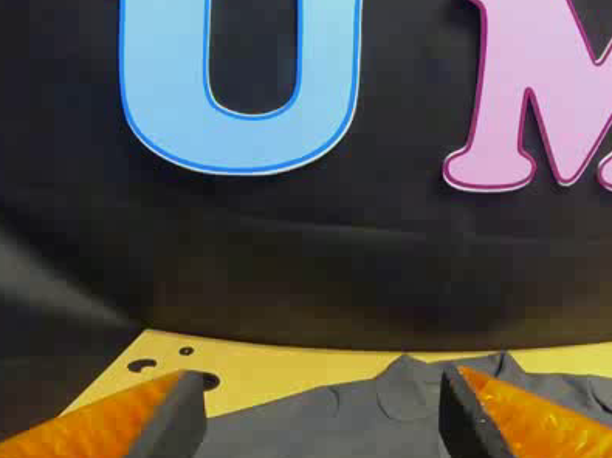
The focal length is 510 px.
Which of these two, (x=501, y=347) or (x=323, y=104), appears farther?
(x=501, y=347)

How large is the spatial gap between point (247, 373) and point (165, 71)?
0.443m

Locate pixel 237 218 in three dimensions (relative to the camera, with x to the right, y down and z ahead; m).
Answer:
(-0.085, -0.013, 0.615)

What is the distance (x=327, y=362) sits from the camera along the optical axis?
0.668 metres

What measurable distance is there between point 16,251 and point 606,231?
2.737 ft

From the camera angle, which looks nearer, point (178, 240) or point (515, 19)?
point (515, 19)

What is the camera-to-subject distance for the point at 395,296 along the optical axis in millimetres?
652

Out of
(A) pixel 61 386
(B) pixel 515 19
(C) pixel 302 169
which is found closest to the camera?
(B) pixel 515 19

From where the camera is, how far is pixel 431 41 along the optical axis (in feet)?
1.605

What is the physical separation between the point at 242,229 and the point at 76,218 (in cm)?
23.5

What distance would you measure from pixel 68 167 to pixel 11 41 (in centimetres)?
20.9

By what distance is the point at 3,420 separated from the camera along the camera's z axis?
63.3 cm

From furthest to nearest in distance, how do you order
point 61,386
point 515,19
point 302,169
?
point 61,386
point 302,169
point 515,19

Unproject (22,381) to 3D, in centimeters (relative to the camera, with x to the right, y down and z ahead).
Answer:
(-44.2, 28.9, 66.0)

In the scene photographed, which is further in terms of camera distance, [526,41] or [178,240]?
[178,240]

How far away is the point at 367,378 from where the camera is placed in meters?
0.633

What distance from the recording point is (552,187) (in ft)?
1.816

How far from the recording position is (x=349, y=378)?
632mm

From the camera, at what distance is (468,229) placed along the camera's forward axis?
0.591m

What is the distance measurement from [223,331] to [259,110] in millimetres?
378

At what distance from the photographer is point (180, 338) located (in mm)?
719

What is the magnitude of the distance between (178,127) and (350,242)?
263mm

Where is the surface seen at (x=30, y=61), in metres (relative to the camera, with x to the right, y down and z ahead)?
(-0.360, -0.231, 0.533)
